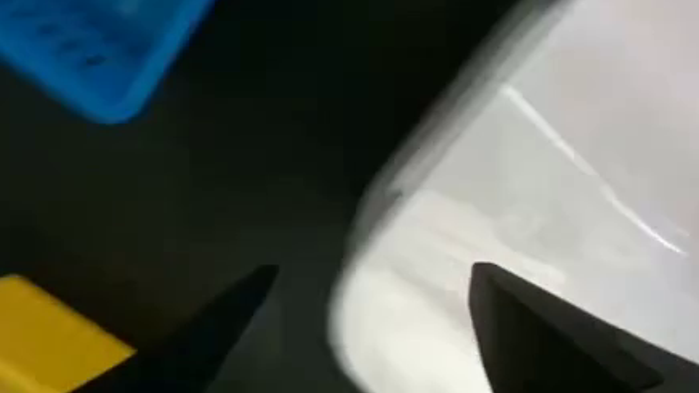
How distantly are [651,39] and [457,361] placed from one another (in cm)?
13.9

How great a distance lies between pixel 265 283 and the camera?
0.307ft

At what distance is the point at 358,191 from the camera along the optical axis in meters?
0.194

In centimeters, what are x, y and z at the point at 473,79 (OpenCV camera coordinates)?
(4.3, -4.1, 18.3)

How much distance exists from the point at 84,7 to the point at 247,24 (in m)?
0.055

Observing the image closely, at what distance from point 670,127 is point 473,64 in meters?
0.076

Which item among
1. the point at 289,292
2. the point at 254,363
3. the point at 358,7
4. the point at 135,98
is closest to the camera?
the point at 254,363

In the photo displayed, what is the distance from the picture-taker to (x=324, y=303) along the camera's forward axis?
0.207 m

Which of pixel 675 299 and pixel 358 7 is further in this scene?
pixel 675 299

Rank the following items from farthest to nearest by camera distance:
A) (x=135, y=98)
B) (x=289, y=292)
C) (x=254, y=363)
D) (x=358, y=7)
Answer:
(x=289, y=292)
(x=358, y=7)
(x=135, y=98)
(x=254, y=363)

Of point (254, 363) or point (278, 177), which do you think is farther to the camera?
point (278, 177)

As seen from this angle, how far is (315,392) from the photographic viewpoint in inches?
8.49

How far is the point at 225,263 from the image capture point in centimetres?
20.1

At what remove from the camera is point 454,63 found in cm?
18.3

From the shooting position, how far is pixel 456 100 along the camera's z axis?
18.5cm

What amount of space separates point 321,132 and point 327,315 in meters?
0.073

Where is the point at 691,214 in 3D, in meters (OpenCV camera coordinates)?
(0.128, 0.007, 0.197)

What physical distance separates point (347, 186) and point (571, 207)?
8.4 cm

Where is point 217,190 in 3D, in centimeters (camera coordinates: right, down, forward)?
(-4.9, -0.2, 19.4)

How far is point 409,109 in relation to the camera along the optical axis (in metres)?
0.187

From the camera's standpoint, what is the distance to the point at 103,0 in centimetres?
17.6

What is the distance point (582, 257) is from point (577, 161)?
0.038 metres
